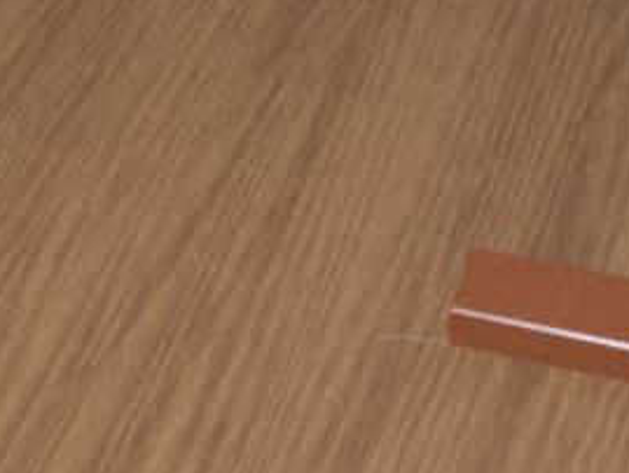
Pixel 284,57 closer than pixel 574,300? No.
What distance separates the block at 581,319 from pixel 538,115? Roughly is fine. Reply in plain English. 9 centimetres or so.
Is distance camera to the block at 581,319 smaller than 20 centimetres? No.
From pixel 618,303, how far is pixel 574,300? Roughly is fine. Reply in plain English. Best guess: 1 centimetre.
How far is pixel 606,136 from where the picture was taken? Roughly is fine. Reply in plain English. 51 centimetres, roughly.
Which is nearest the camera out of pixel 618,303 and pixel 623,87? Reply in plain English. Pixel 618,303, by the look of it.
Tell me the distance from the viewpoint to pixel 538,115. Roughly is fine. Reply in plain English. 52 centimetres, roughly.
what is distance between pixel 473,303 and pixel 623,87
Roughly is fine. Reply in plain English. Close to 11 centimetres.
